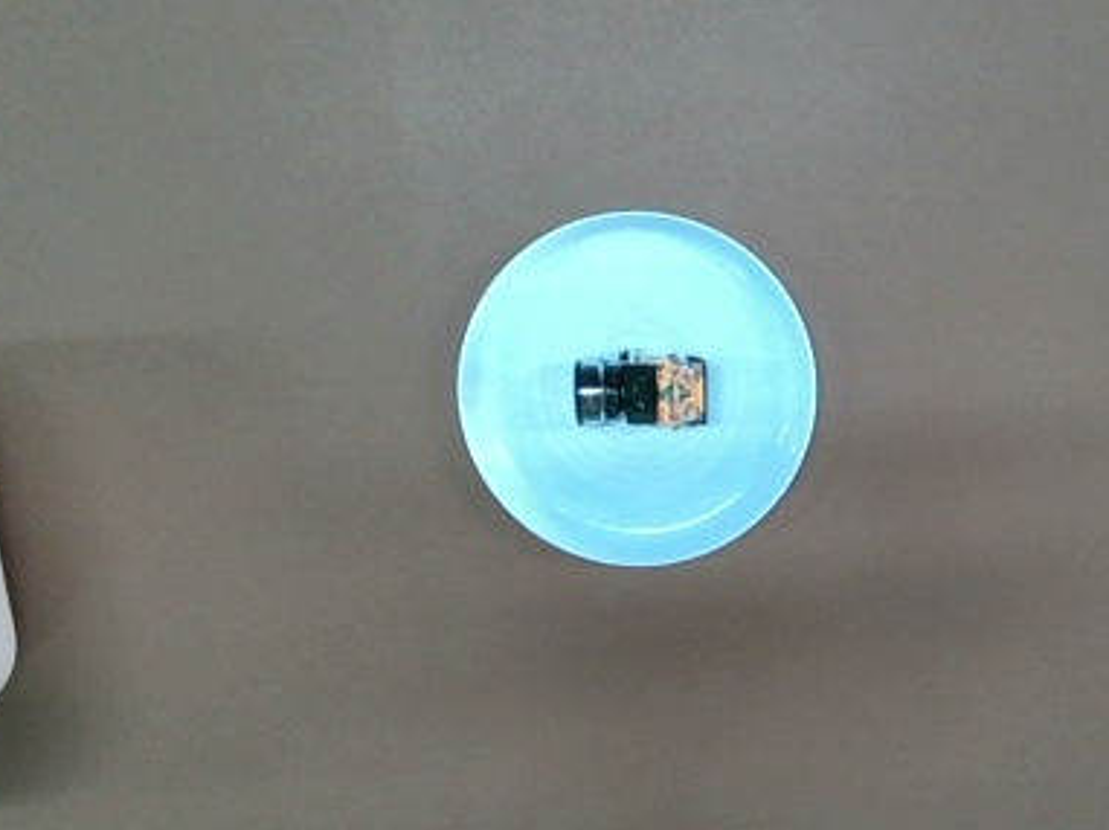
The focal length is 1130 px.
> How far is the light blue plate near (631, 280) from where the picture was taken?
58.5 cm
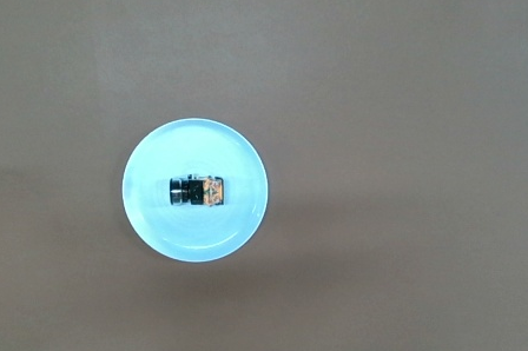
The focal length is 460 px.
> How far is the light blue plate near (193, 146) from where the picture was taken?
58.6 cm
